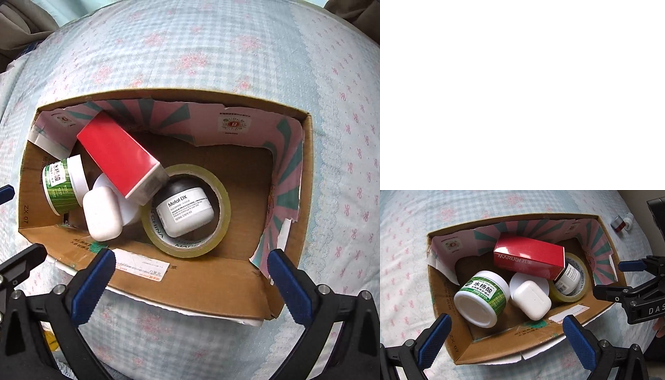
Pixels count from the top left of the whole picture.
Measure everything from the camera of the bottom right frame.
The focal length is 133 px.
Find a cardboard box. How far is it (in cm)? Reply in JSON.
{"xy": [507, 346], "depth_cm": 15.1}
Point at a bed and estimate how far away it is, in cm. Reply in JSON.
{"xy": [400, 253], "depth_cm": 23.0}
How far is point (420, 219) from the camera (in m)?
0.253
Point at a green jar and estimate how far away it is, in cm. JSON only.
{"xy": [481, 299], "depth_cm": 15.6}
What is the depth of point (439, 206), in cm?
26.7
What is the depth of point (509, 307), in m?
0.238
